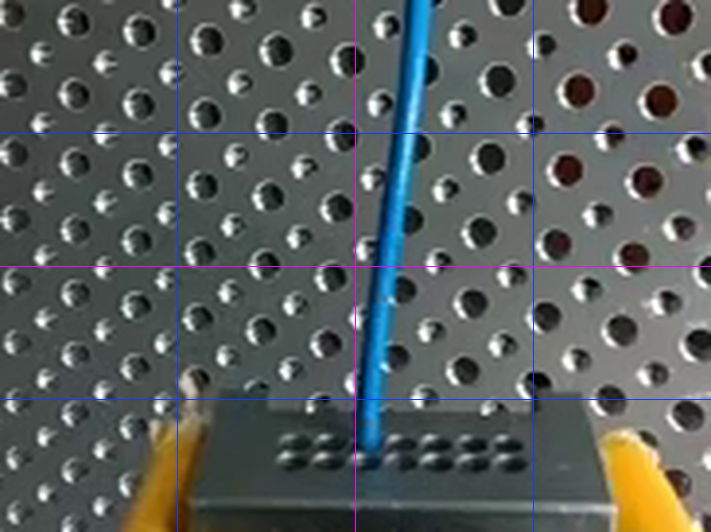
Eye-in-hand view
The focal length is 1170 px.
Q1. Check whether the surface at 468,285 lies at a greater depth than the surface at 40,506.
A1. No

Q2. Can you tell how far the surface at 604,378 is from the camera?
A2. Roughly 30.9 cm

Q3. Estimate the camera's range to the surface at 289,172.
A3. Roughly 32.2 cm

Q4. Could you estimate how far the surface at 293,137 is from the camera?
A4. Roughly 31.8 cm

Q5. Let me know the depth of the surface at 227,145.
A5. Roughly 32.5 cm

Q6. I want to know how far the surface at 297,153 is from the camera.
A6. Roughly 32.0 cm

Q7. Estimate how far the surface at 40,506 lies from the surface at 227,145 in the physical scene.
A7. Roughly 14.2 cm

